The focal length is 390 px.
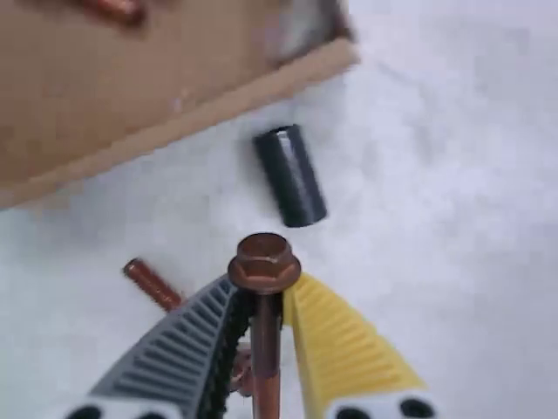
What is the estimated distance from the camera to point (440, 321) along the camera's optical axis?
0.590ft

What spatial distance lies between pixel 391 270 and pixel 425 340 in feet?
0.128

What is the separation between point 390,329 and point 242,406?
8.6 cm

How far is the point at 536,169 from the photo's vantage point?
0.517 feet

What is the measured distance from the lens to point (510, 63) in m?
0.147

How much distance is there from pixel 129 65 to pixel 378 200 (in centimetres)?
11.7

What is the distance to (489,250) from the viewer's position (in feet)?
0.553

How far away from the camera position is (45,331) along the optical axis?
20.0 cm

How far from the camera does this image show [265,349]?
120 mm

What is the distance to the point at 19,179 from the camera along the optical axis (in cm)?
17.7

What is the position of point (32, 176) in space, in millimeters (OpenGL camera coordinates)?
(-109, 15, -176)

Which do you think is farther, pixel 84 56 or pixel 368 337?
pixel 84 56

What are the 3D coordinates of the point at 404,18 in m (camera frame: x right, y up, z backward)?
(0.047, 0.071, -0.147)

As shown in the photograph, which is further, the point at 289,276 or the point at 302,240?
the point at 302,240

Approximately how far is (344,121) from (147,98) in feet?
0.270

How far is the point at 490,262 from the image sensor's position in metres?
0.170
